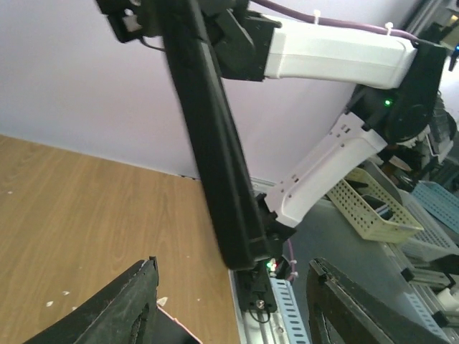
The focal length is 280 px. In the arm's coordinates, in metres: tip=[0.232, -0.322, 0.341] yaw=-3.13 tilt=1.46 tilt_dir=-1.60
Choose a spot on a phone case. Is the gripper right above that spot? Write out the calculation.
Phone case: at (226, 179)
Where the gripper would land: below the image
Error right in the image ≈ -0.010 m
Error up in the image ≈ 0.029 m
Image right, in the arm's axes = (cos(yaw), sin(yaw)) = (cos(-3.13), sin(-3.13)) = (-1.000, -0.012)
Image up, in the arm's axes = (-sin(yaw), cos(yaw)) = (0.012, -1.000)
Move = error right × image right + error up × image up = -0.010 × (-1.000, -0.012) + 0.029 × (0.012, -1.000) = (0.010, -0.029) m
Target = tip + move = (0.232, -0.322) + (0.010, -0.029) = (0.242, -0.351) m
Distance to move = √(0.010² + (-0.029)²) = 0.031 m
Lined up (within 0.02 m)? 0.031 ≥ 0.02, so no
